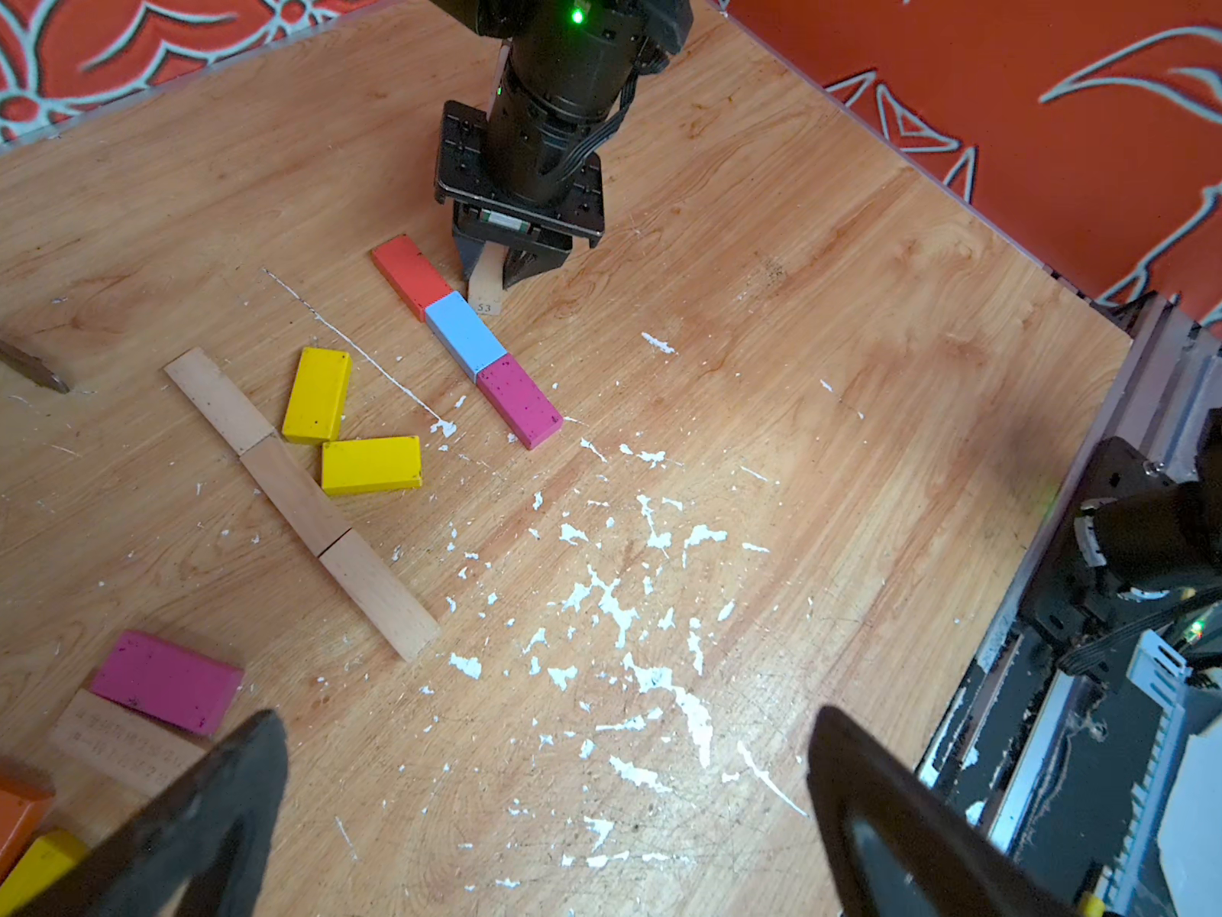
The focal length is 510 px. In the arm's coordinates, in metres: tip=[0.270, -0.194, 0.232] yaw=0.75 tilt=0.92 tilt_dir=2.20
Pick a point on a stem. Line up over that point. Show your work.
Stem: at (466, 336)
Going straight down, the gripper lands at: (490, 712)
Gap right in the image ≈ -0.027 m
Gap up in the image ≈ 0.222 m
Image right, in the arm's axes = (cos(yaw), sin(yaw)) = (cos(0.75), sin(0.75)) = (0.732, 0.682)
Image up, in the arm's axes = (-sin(yaw), cos(yaw)) = (-0.682, 0.732)
Move = gap right × image right + gap up × image up = -0.027 × (0.732, 0.682) + 0.222 × (-0.682, 0.732) = (-0.171, 0.144) m
Target = tip + move = (0.270, -0.194) + (-0.171, 0.144) = (0.099, -0.050) m
Length of the move = √((-0.171)² + 0.144²) = 0.224 m
Lined up to begin with (within 0.02 m)? 0.224 ≥ 0.02, so no
